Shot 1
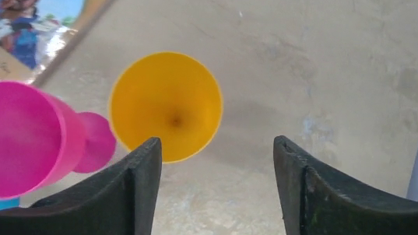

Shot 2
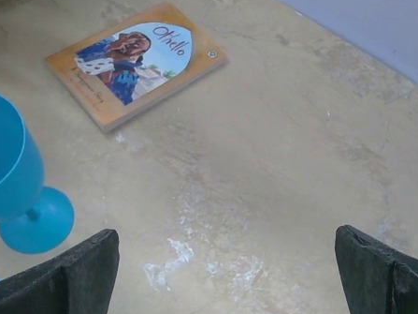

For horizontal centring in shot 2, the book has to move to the right.
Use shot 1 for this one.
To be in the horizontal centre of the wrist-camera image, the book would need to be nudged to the right.
